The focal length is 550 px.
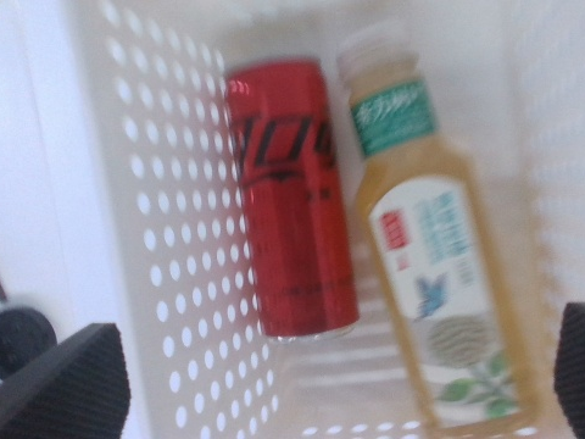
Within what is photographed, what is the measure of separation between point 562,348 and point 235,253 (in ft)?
0.681

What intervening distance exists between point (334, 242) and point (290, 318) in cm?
4.6

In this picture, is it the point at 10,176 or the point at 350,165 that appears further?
the point at 10,176

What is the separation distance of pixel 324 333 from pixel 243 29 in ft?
0.587

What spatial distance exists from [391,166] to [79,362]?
0.601 ft

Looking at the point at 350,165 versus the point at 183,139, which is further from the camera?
the point at 350,165

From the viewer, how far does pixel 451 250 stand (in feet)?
0.804

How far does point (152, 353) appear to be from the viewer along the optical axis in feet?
0.738

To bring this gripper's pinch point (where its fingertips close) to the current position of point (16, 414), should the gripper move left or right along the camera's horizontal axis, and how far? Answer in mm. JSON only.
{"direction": "left", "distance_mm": 51}

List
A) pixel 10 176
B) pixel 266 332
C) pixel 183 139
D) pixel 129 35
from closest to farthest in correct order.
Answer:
pixel 129 35
pixel 183 139
pixel 266 332
pixel 10 176

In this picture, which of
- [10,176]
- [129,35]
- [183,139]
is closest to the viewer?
[129,35]

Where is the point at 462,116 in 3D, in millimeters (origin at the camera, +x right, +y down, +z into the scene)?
(97, -59, 311)

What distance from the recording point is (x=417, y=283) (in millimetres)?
252

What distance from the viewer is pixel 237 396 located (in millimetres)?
284

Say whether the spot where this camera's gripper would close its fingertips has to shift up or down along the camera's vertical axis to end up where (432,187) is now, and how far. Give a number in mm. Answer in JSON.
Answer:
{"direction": "up", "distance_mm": 44}

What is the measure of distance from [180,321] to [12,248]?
0.634ft

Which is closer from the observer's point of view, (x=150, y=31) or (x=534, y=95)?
(x=150, y=31)

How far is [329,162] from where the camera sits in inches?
11.52

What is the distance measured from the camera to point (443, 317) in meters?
0.247

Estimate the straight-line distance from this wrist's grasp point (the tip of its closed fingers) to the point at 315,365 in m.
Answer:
0.235

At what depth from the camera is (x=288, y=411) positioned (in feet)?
1.130

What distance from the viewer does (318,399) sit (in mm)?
347

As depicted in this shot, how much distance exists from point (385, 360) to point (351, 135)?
0.136m

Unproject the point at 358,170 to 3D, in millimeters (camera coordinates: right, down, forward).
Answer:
(38, -28, 315)

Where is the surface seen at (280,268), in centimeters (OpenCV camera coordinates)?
(-0.6, 2.6, 28.8)

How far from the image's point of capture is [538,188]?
307mm

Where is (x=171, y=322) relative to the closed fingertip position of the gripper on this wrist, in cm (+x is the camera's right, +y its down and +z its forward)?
(-6.2, 1.5, 12.0)
